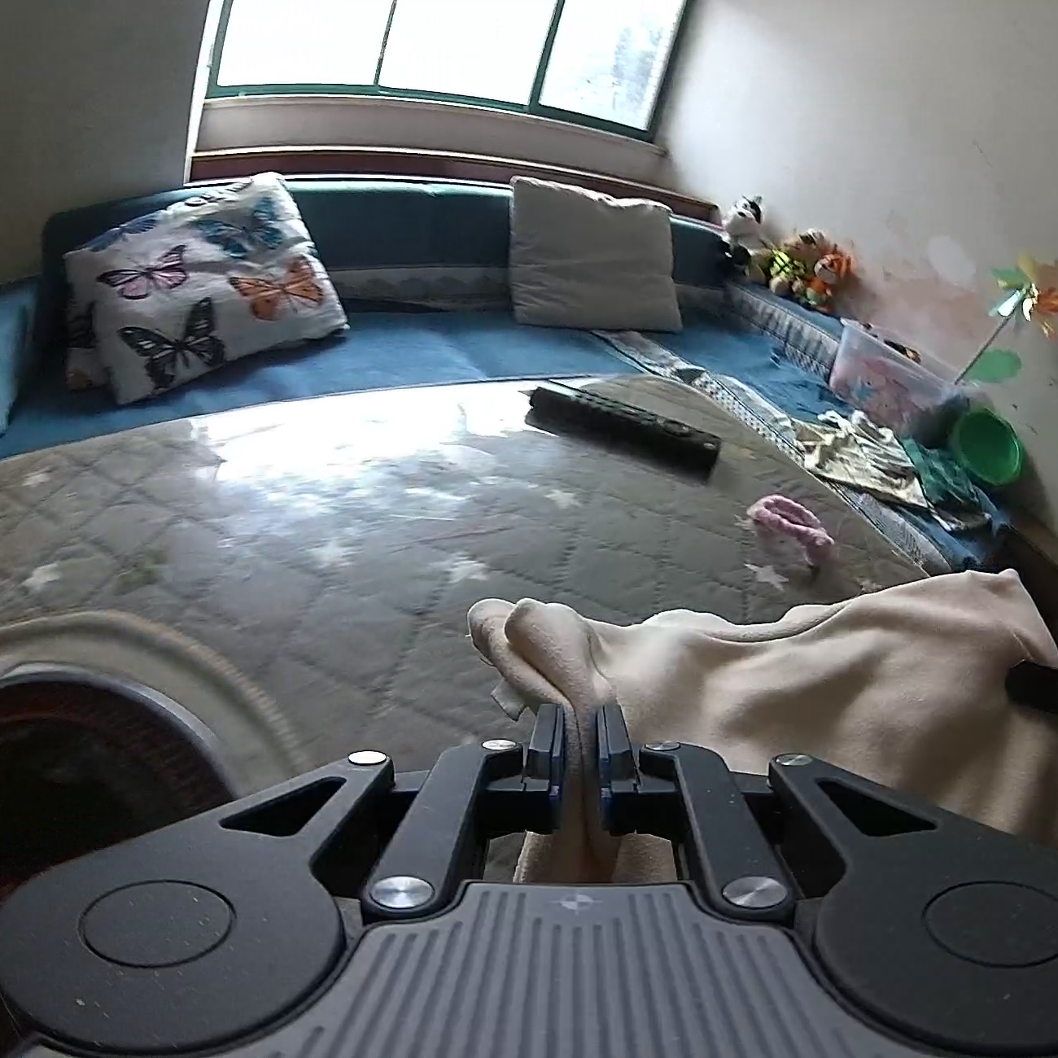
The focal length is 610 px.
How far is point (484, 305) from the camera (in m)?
1.671
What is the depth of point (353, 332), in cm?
133.9
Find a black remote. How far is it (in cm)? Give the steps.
Position in the image: (564, 405)
Endpoints: (531, 393), (717, 457)
Span in the image = √((717 - 531)² + (457 - 393)²) = 197 px
Actual span ≈ 15.7 cm
Distance = focal length · actual span / span in the image = 610 · 15.7 / 197 = 48.6 cm
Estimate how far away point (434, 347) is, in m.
1.371
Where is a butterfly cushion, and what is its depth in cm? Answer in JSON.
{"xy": [189, 288], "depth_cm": 97.8}
